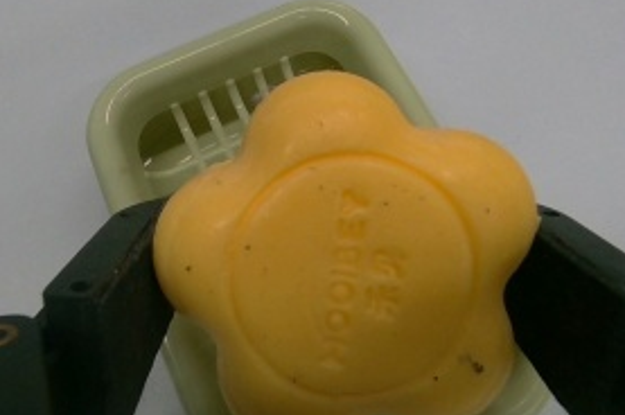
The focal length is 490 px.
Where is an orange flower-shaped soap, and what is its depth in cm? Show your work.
Location: (341, 242)
Edges: (230, 405), (483, 139)
Span in pixels = sqrt((483 - 230)^2 + (405 - 139)^2) = 367 px
Physical span: about 5.6 cm
Distance from the camera = focal length * physical span / span in pixels = 490 * 5.6 / 367 = 7.5 cm
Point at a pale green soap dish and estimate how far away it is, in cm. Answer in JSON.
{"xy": [172, 111], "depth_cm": 14.3}
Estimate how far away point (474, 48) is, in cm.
16.8
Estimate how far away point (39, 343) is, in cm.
6.3
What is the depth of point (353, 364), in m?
0.07
